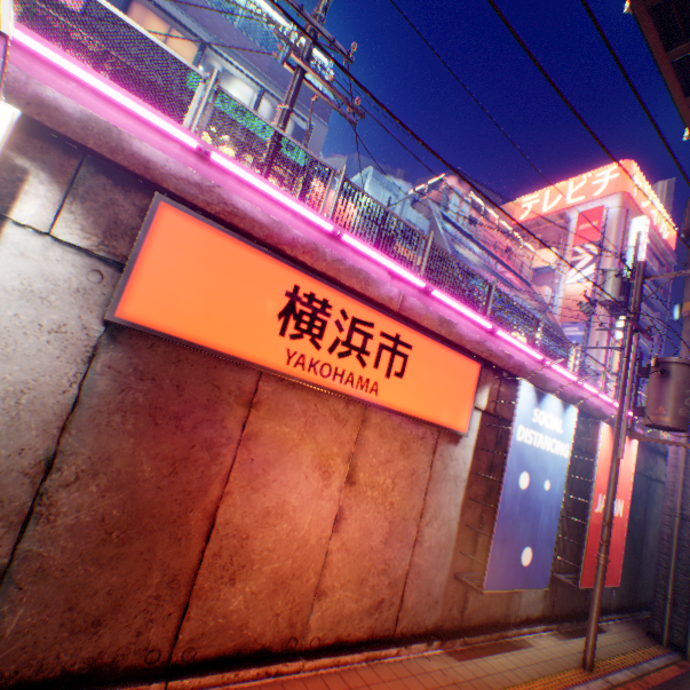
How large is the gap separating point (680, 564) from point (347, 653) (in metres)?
11.7

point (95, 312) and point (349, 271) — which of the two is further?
point (349, 271)

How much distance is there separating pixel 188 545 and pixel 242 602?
1.24m

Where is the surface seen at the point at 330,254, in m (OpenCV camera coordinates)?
(-0.23, -1.42, 5.82)

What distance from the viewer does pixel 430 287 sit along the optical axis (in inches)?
308

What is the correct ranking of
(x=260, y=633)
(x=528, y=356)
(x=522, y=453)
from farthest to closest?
1. (x=528, y=356)
2. (x=522, y=453)
3. (x=260, y=633)

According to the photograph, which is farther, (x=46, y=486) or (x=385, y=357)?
(x=385, y=357)

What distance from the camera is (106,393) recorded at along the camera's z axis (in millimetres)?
4300

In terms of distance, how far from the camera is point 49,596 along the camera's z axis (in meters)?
3.95

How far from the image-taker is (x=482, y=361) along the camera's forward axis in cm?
820

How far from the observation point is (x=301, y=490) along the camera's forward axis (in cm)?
569

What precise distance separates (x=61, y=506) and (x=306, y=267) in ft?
14.1

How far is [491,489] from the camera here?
8.40 m

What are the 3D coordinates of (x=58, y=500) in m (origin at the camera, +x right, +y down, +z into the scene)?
(-3.16, 1.72, 4.02)

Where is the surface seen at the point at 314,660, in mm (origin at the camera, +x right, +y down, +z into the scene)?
(-475, 4914, 5581)

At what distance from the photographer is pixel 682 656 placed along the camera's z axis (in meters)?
10.2

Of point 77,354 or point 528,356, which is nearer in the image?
point 77,354

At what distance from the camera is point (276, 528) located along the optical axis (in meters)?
5.44

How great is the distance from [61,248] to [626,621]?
17.8 m

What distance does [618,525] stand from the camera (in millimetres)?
10667

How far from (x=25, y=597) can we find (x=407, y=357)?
597 centimetres

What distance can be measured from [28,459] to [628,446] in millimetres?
14231

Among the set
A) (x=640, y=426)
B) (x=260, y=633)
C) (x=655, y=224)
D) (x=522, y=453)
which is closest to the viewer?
(x=260, y=633)
